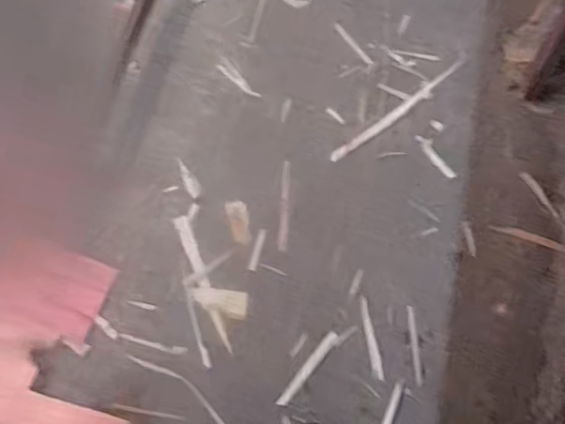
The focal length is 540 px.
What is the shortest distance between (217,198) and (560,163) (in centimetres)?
103.9

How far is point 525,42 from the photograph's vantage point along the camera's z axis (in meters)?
1.849

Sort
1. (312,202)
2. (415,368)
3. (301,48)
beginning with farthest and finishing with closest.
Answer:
1. (301,48)
2. (312,202)
3. (415,368)

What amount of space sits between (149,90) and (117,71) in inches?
4.78

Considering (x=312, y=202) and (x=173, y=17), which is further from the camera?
(x=173, y=17)

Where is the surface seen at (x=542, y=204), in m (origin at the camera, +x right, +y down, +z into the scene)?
(0.790, -0.021, 1.652)

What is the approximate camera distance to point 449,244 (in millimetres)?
1606

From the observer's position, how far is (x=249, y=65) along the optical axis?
73.79 inches

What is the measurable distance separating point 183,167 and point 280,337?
60.7 cm

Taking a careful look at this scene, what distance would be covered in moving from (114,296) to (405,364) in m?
0.856

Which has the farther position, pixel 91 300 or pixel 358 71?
pixel 358 71

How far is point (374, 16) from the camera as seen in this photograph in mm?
1945

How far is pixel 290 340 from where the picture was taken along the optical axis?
1.542 meters

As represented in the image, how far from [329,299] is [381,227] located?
294mm

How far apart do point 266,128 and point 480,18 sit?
910mm

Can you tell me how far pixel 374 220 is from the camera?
65.62 inches

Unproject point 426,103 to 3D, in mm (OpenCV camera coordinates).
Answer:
(463, -348, 1749)

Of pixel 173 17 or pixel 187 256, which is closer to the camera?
pixel 187 256

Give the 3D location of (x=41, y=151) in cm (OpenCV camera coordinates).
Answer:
(-72.3, -18.2, 163.5)

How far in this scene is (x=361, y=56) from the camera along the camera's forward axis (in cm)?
181.5

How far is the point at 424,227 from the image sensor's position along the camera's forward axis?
1649mm

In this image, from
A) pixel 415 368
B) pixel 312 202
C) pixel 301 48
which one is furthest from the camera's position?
pixel 301 48

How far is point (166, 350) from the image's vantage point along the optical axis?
5.140ft
